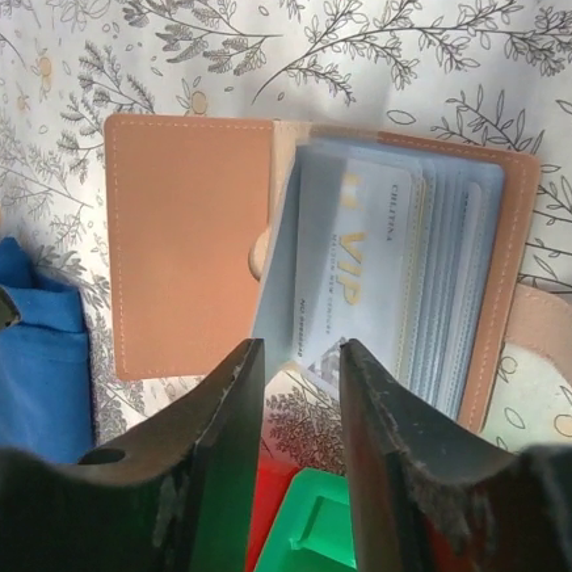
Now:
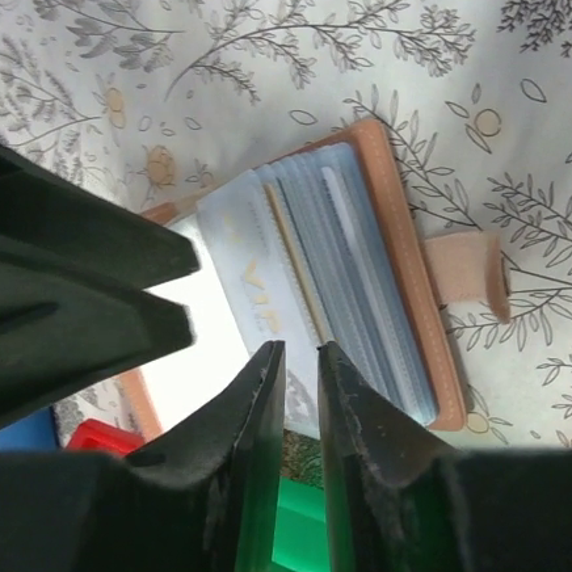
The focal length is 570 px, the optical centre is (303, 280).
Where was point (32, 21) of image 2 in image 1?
[119, 28]
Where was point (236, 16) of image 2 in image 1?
[338, 20]
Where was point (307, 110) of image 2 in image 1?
[406, 110]
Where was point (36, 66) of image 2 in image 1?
[117, 71]
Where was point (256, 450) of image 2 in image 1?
on the gripper
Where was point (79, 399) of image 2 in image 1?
[124, 406]
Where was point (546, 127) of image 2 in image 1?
out of view
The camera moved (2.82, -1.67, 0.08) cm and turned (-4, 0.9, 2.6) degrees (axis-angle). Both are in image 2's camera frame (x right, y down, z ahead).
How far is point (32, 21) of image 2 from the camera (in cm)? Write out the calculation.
Match in image 1: (119, 28)
Lens distortion: small
With the camera's turn undone = (119, 28) rotated by (4, -0.9, -2.6) degrees = (90, -13)
Parallax in x = 90 − 32 = 58 px
Pixels from centre = 90 − 303 = -213 px
Depth = (focal length × move right − pixels from centre × move ahead) / parallax = (570 × 2.82 − (-213) × 0.08) / 58 = (1607.4 − (-17.04)) / 58 = 1624.44 / 58 = 28.0 cm
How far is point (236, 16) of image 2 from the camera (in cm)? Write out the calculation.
Match in image 1: (338, 20)
Lens distortion: small
With the camera's turn undone = (338, 20) rotated by (4, -0.9, -2.6) degrees = (317, -31)
Parallax in x = 317 − 236 = 81 px
Pixels from centre = 317 − 303 = 14 px
Depth = (focal length × move right − pixels from centre × move ahead) / parallax = (570 × 2.82 − 14 × 0.08) / 81 = (1607.4 − 1.12) / 81 = 1606.28 / 81 = 19.8 cm
